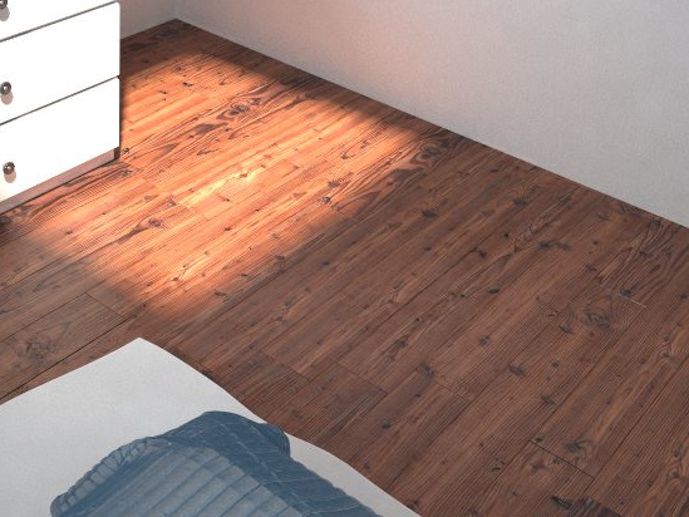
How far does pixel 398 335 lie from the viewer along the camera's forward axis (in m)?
2.44

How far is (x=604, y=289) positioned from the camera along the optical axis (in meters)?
2.65

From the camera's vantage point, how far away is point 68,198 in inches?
108

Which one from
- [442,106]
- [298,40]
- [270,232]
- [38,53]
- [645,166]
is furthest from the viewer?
[298,40]

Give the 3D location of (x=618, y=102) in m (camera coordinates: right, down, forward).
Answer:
(0.71, -0.40, 2.86)

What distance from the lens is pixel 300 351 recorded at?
7.73 ft

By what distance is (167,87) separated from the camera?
3281 mm

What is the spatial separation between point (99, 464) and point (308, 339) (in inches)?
27.2

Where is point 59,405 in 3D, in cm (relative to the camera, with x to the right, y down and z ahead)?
(-54, 28, 213)

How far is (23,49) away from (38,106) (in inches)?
6.5

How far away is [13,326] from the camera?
2323 mm

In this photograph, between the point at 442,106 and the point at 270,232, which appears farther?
the point at 442,106

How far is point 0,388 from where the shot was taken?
2.17 metres

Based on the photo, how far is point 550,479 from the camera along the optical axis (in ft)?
7.05

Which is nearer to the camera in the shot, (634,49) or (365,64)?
(634,49)

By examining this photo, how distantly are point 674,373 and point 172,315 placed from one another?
3.49 feet

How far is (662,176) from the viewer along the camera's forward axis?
2886 mm

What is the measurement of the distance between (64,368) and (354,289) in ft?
2.23

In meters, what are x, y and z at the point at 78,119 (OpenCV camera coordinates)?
(-0.66, -0.34, 2.68)

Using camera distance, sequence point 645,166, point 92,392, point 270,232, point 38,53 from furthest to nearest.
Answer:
point 645,166 → point 270,232 → point 38,53 → point 92,392

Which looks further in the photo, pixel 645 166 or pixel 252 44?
pixel 252 44

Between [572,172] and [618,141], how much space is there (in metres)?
0.17

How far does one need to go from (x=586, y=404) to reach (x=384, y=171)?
3.03 feet
